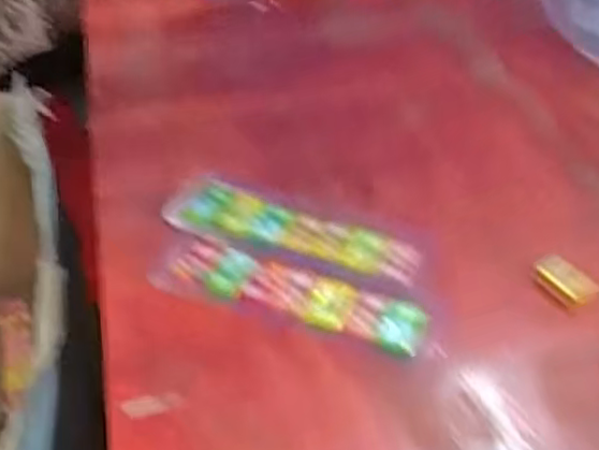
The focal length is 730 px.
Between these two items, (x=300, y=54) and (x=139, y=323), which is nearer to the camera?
(x=139, y=323)

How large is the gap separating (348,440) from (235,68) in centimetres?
31.9

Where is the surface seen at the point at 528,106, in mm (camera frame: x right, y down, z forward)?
(145, -74, 463)

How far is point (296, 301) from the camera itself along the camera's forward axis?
0.339 meters

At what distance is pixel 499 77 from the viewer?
19.44 inches

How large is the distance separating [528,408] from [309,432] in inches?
3.56

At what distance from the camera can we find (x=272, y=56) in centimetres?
54.1

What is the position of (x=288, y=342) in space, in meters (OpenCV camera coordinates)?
(-0.005, 0.052, 0.324)

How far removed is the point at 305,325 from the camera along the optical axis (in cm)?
32.9

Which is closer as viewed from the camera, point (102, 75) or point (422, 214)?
point (422, 214)

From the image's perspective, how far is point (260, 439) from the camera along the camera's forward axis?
292 mm

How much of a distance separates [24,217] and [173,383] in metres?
0.399

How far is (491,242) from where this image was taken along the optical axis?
37.3 centimetres

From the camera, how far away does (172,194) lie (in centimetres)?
40.6

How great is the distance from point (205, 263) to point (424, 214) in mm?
121

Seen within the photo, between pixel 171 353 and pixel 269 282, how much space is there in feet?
0.187

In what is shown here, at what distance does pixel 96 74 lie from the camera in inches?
19.95

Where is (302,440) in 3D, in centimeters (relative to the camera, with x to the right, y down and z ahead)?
(0.1, 8.6, 29.1)

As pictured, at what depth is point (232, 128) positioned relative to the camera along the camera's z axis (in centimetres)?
47.2

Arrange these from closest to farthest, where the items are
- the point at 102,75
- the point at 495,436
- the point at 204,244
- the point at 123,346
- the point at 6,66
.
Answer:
1. the point at 495,436
2. the point at 123,346
3. the point at 204,244
4. the point at 102,75
5. the point at 6,66

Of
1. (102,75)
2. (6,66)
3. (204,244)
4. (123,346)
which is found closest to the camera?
(123,346)

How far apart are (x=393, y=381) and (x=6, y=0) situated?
0.693 metres

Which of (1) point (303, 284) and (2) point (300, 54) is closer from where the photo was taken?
(1) point (303, 284)
